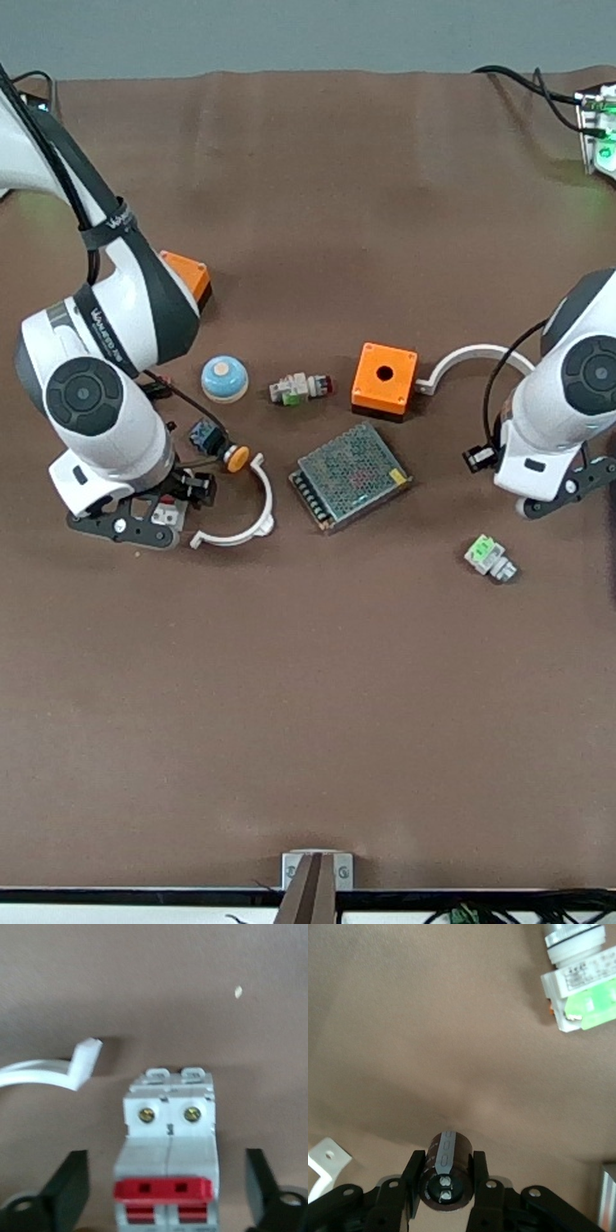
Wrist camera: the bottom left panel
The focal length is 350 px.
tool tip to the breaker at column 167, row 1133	3.5 cm.
